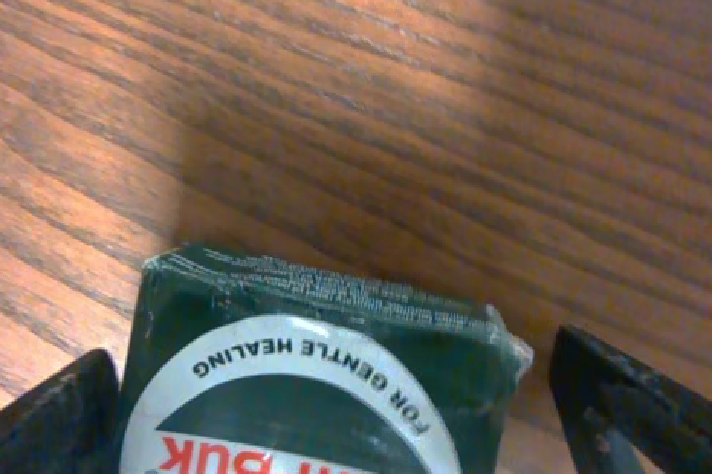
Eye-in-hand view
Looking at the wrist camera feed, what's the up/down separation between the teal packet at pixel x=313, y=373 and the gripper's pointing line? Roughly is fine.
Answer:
Up by 2cm.
